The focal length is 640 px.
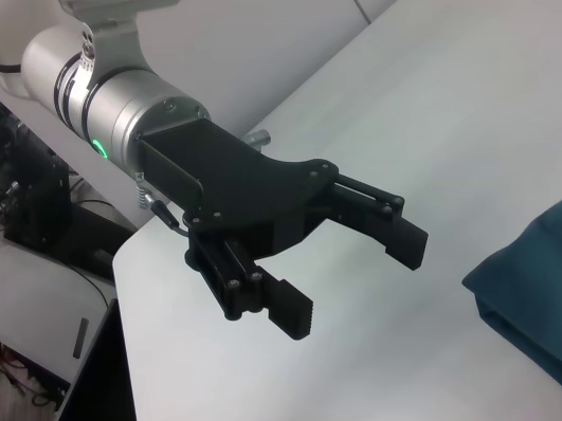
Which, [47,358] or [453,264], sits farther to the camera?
[47,358]

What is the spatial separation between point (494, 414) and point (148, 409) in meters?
0.30

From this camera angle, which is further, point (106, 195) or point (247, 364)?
point (106, 195)

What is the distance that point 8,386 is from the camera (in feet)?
8.99

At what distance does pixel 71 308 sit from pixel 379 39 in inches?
61.67

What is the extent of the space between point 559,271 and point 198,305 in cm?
37.0

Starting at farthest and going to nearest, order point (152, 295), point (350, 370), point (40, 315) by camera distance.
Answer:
point (40, 315) > point (152, 295) > point (350, 370)

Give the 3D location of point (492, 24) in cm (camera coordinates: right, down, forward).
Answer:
(19.8, -17.4, 60.2)

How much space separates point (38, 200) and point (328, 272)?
4.927 ft

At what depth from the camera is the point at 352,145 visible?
61.3 cm

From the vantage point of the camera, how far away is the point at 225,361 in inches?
19.86

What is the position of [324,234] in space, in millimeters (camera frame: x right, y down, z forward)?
(37, 20, 539)

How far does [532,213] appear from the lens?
0.40 meters

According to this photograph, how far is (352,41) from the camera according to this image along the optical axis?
0.80 meters

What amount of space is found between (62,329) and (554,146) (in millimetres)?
1872

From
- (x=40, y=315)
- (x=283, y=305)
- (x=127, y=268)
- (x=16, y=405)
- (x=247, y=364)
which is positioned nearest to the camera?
(x=283, y=305)

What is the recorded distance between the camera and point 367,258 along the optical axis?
478mm

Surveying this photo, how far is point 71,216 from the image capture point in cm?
190.5

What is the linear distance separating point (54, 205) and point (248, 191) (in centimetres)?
166.2

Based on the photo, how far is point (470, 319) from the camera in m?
0.38

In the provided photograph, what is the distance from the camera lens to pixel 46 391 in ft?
7.81

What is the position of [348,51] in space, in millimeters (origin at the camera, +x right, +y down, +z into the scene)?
(83, -194, 784)

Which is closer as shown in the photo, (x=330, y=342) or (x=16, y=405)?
(x=330, y=342)
